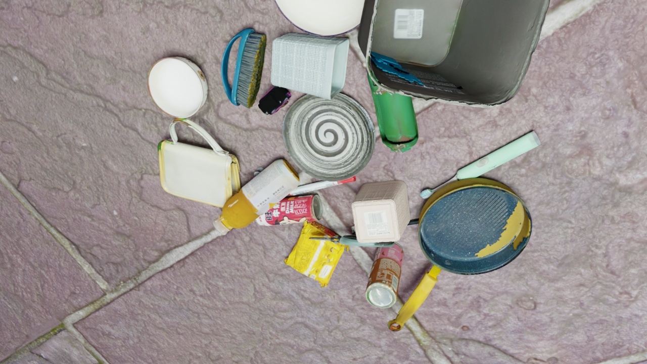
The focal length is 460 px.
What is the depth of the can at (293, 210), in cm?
94.7
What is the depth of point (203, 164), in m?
0.91
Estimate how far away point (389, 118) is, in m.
0.73
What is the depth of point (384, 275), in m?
0.86
